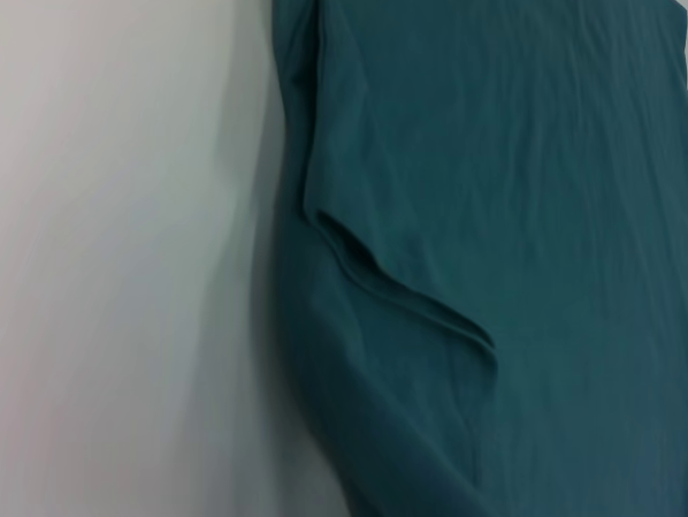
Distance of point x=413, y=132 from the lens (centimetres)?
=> 28.2
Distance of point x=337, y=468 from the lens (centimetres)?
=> 20.9
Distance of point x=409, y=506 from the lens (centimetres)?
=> 20.3
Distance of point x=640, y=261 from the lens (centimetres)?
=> 46.3
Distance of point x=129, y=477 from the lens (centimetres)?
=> 15.8
